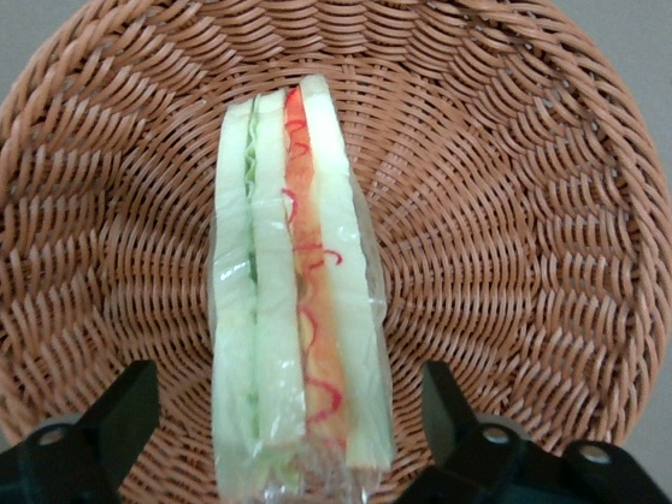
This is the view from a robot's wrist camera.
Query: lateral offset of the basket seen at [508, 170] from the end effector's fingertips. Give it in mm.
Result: 99 millimetres to the right to line up with the basket seen at [508, 170].
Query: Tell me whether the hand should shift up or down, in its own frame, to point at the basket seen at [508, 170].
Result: In the gripper's frame, pointing straight at the basket seen at [508, 170] requires the gripper to move up.
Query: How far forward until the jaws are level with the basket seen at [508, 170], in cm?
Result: I'd say 7.2 centimetres.
